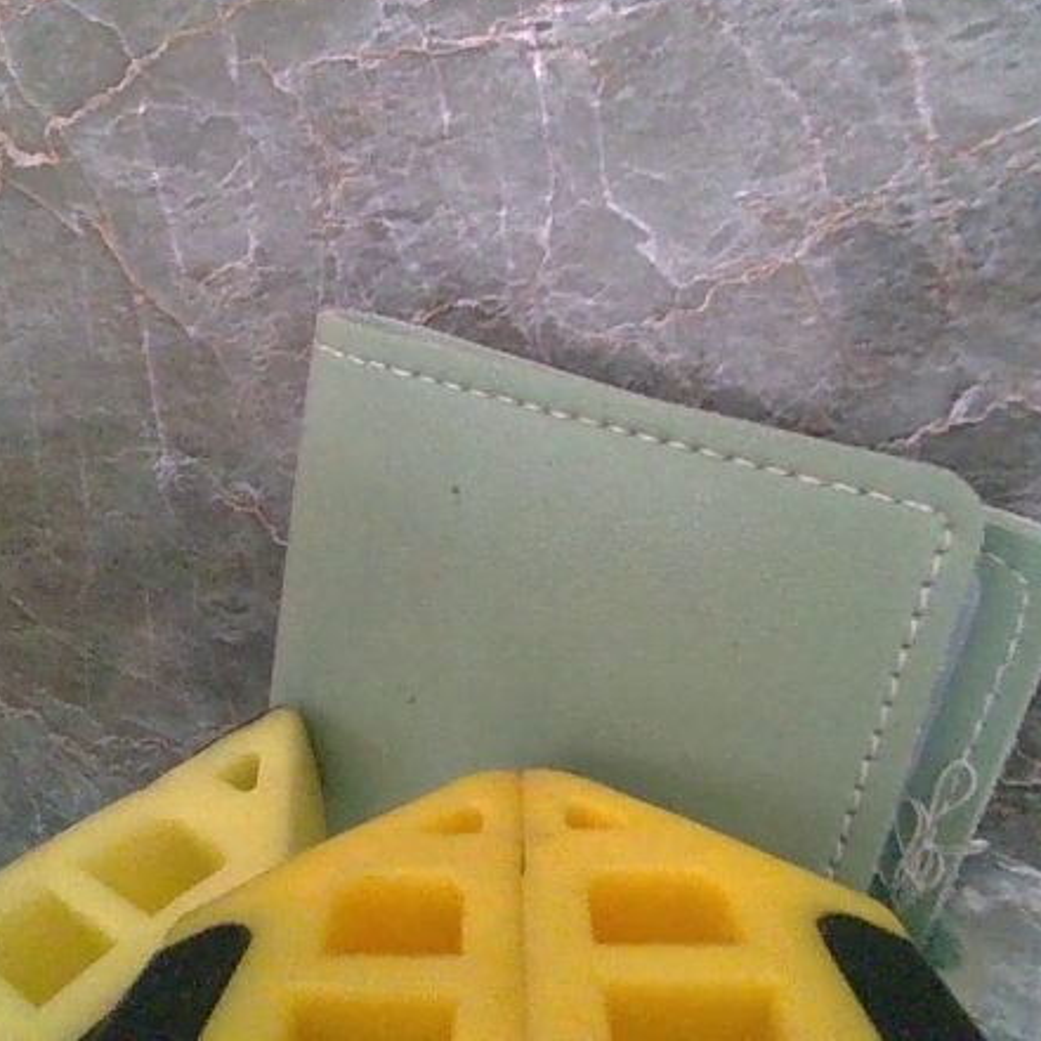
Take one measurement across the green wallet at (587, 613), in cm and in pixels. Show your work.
Physical size ≈ 7.9 cm
Opposite edges: (288, 560), (1031, 693)
Apparent size = √((1031 − 288)² + (693 − 560)²) = 755 px
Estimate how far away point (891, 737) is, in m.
0.081
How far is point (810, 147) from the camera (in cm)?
9.0
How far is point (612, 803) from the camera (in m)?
0.082
